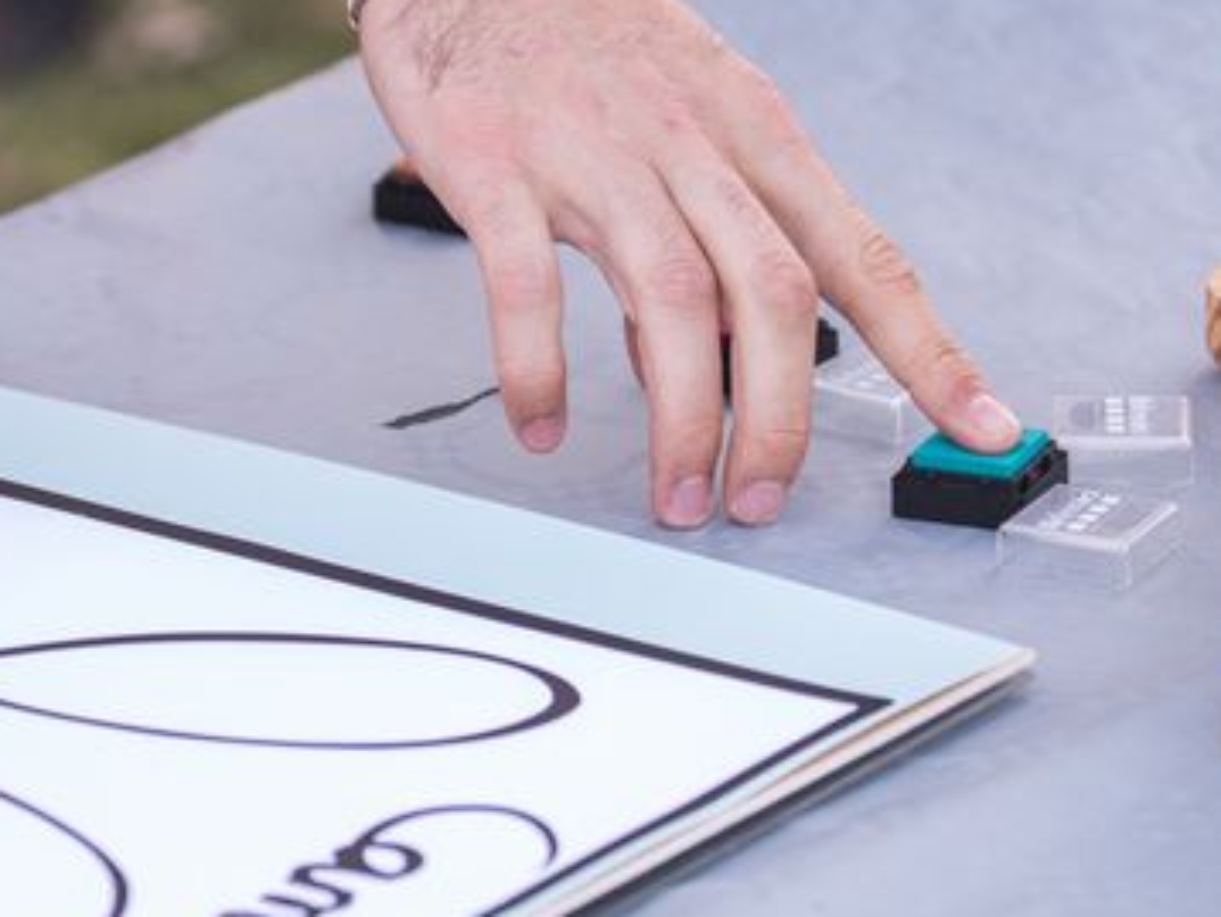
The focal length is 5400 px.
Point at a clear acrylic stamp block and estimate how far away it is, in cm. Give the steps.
Pixel: (1089, 536)
Opposite edges: (997, 540), (1178, 533)
Apparent span = √((1178 - 997)² + (540 - 533)²) = 181 px
Real span ≈ 4.4 cm
Depth = focal length · real span / apparent span = 5400 · 4.4 / 181 = 131.3 cm
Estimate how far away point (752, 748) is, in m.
1.197
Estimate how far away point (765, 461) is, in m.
1.308
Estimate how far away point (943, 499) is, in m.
1.315
